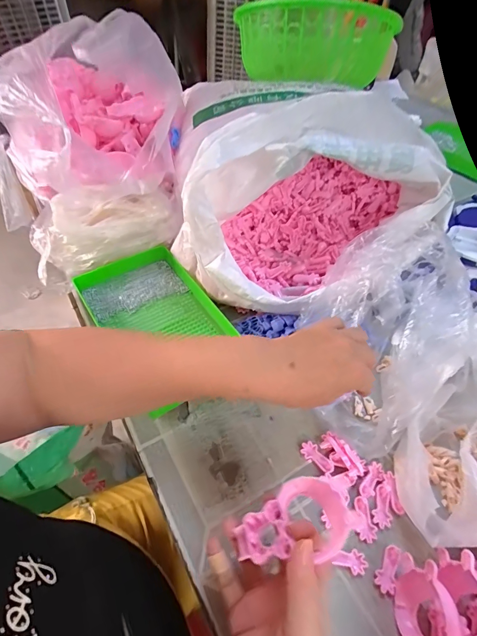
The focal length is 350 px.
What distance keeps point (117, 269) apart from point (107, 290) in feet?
0.121

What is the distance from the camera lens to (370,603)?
12.52 inches

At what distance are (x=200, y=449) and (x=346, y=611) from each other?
198 mm

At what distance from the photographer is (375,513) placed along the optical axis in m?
0.361

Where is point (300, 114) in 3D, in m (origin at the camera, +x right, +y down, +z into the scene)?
(0.081, -0.265, 0.458)

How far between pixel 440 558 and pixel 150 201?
22.36 inches

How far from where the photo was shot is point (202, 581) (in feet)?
1.052

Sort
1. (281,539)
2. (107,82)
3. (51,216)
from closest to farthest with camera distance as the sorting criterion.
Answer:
(281,539) < (51,216) < (107,82)

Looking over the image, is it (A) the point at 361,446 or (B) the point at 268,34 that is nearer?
(A) the point at 361,446

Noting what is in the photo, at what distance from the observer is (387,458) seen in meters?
0.401

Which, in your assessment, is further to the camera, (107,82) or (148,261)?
(107,82)

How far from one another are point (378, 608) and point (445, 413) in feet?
0.703

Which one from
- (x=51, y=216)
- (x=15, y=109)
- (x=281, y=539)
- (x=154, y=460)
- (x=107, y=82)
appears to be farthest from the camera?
(x=107, y=82)

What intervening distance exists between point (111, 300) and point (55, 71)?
447 millimetres

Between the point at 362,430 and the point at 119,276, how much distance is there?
40.5 centimetres

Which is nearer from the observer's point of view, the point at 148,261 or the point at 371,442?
the point at 371,442

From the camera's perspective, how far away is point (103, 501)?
47.2 centimetres

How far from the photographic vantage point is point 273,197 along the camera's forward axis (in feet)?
2.008

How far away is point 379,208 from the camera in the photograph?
605mm

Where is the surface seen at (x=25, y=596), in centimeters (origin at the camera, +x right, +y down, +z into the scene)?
(-10.5, 13.7, 17.3)

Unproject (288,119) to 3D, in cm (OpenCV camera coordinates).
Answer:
(6.6, -25.8, 45.8)

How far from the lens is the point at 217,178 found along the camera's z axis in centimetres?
46.6

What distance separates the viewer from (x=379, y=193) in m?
0.605
